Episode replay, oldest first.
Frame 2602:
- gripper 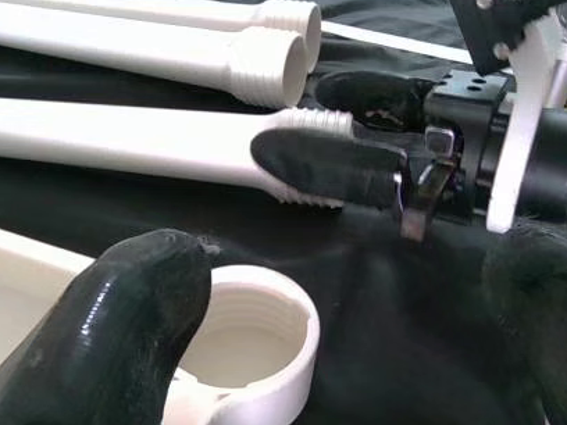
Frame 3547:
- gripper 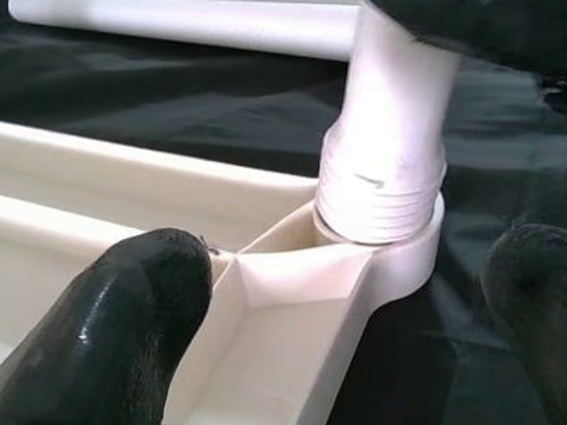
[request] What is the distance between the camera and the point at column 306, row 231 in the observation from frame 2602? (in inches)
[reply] 11.1
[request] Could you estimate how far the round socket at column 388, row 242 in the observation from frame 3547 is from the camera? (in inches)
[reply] 8.9
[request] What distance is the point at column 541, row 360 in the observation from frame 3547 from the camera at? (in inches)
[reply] 3.1
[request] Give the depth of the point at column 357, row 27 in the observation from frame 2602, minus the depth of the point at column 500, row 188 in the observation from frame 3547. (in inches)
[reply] 7.7
